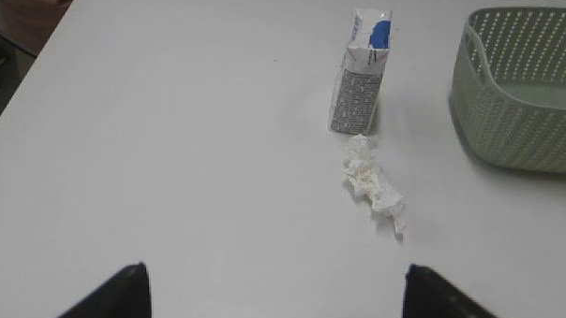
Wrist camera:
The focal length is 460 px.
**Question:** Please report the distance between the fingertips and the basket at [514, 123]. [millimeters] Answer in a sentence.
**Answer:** Distance from the claw tips to the basket is estimated at 349 mm.

